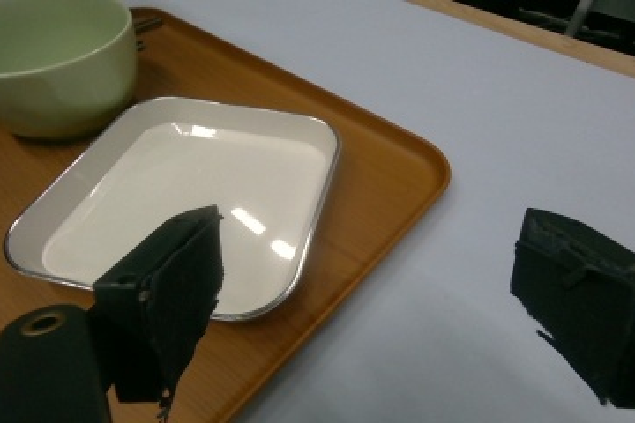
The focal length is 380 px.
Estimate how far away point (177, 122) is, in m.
0.280
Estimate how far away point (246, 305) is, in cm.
18.9
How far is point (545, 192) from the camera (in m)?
0.250
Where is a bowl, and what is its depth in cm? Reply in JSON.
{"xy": [48, 51], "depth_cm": 29.2}
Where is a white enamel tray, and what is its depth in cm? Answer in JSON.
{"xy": [187, 154], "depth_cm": 26.0}
